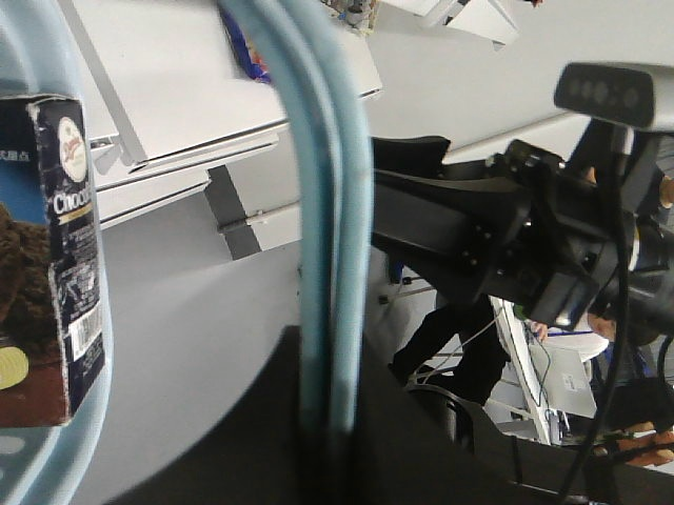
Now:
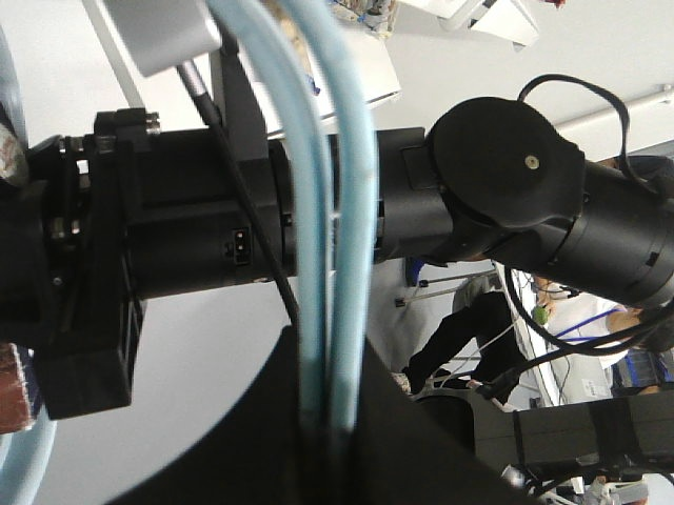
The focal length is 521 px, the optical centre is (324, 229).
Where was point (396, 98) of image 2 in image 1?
[377, 96]
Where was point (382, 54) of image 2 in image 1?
[364, 51]
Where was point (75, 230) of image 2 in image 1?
moved
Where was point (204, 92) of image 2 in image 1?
moved
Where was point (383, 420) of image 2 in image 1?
on the gripper
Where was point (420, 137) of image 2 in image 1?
moved
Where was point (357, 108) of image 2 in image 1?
moved
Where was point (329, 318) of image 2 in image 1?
moved
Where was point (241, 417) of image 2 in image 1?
on the gripper
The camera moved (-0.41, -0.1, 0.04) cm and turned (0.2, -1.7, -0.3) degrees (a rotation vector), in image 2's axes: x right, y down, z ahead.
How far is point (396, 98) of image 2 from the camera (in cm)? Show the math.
Same point in image 1: (377, 96)
Lens distortion: small
Without the rotation = (377, 96) rotated by (-0.2, 1.7, 0.3) degrees = (393, 98)
Shift in x = 393 - 396 = -3 px, too small to triangulate
Estimated depth ≈ 119.6 cm
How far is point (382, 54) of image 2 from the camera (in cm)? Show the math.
Same point in image 1: (364, 51)
Lens distortion: small
Without the rotation = (364, 51) rotated by (-0.2, 1.7, 0.3) degrees = (380, 53)
Shift in x = 380 - 382 = -2 px, too small to triangulate
Estimated depth ≈ 117.1 cm
